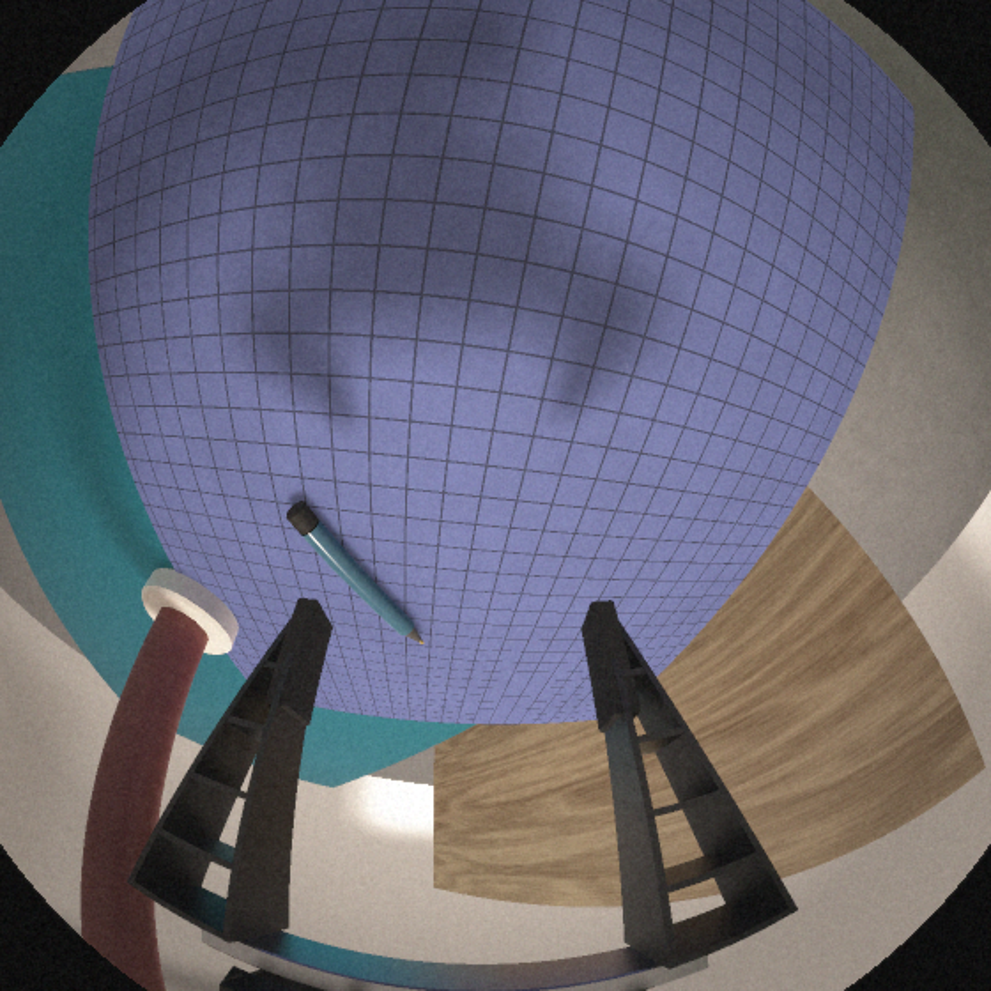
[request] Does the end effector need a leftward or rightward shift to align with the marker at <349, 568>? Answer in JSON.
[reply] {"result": "left"}
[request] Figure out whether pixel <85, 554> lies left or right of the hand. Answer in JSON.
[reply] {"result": "left"}
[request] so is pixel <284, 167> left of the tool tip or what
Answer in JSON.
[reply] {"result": true}
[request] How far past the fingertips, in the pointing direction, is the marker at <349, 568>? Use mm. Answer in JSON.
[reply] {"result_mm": 64}
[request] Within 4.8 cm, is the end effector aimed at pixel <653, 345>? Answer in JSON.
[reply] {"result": false}
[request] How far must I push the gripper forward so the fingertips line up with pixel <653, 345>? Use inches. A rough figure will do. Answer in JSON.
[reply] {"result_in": 3}
